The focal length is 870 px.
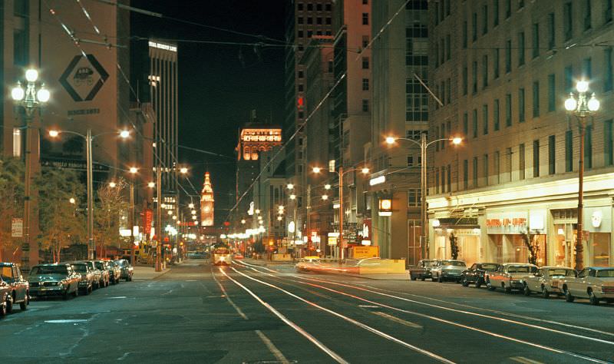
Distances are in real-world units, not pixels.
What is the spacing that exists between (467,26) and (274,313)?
150ft

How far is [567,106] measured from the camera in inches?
1430

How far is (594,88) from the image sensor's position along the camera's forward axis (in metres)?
45.7

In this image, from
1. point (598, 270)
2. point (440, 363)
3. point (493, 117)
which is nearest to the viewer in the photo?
point (440, 363)

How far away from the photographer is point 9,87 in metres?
66.2

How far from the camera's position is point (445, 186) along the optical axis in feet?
237

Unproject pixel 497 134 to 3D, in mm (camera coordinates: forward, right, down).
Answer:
(60031, 13175, -3261)

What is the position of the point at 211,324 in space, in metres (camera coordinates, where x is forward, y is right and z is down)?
(22.19, -2.44, 3.63)

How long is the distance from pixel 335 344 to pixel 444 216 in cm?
5578

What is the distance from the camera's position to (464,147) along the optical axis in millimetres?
67000

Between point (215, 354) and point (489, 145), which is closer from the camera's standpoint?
point (215, 354)

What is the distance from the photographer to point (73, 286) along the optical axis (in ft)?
121

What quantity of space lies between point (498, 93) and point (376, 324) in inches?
1630

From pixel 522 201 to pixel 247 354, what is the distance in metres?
42.7

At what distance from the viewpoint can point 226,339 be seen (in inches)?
720

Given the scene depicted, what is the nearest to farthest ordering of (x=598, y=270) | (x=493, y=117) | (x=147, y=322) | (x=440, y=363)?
1. (x=440, y=363)
2. (x=147, y=322)
3. (x=598, y=270)
4. (x=493, y=117)

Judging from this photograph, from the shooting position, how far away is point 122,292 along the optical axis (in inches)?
1633

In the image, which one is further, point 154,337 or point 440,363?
point 154,337

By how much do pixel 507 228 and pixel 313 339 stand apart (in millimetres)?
43137

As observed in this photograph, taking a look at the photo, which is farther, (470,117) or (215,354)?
(470,117)

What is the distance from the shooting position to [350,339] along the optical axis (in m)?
18.0

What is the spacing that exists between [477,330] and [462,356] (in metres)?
5.19

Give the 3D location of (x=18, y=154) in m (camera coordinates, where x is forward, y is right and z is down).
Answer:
(70.50, -23.38, -2.21)
